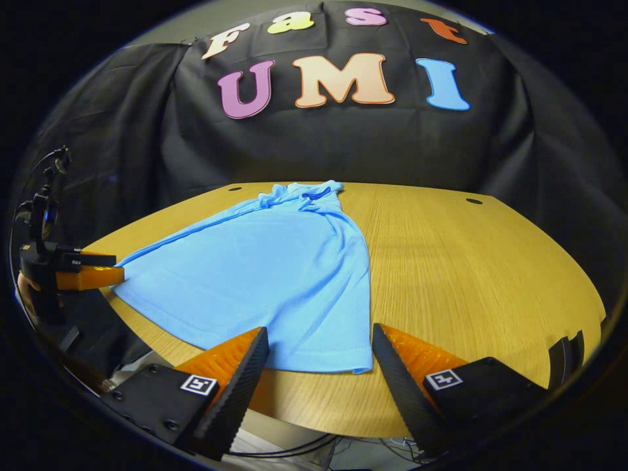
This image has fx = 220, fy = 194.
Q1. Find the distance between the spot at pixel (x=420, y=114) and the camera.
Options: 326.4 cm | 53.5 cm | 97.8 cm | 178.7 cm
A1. 53.5 cm

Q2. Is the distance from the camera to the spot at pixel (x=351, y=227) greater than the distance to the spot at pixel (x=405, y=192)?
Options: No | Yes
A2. No

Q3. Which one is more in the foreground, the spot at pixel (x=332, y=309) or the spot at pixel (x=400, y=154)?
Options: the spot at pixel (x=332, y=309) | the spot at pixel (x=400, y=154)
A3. the spot at pixel (x=332, y=309)

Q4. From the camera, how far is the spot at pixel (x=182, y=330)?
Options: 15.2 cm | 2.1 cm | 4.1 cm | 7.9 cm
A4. 15.2 cm

